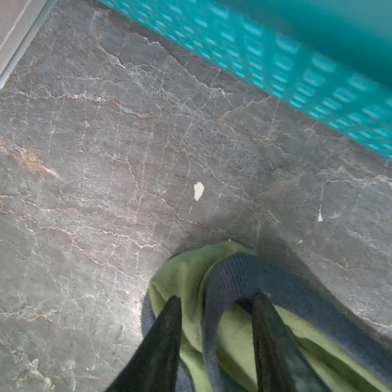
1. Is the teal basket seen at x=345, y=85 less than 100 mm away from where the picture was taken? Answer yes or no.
Yes.
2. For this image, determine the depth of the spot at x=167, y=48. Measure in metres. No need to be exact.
0.14 m.
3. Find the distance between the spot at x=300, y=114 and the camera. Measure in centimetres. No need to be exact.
12 cm.
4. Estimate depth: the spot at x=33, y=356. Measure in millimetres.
155 mm.
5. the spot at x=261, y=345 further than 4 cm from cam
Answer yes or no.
Yes.
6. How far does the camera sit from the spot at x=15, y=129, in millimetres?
160 mm.
